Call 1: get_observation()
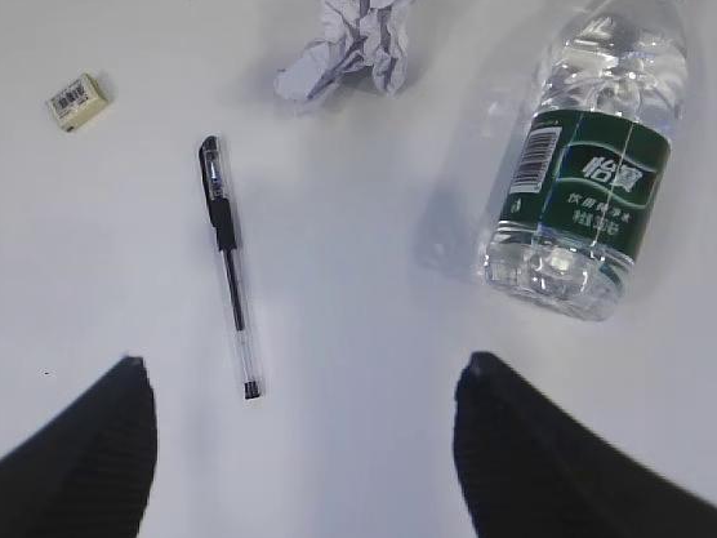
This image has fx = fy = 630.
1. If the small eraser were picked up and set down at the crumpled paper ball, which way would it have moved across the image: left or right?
right
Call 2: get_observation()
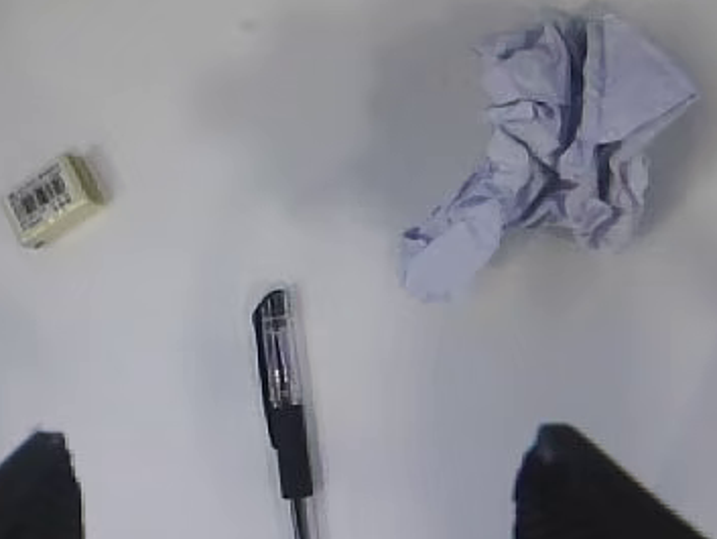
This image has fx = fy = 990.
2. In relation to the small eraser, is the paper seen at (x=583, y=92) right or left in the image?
right
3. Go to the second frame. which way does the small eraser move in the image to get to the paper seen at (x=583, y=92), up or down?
up
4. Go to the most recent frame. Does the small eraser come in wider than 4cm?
No.
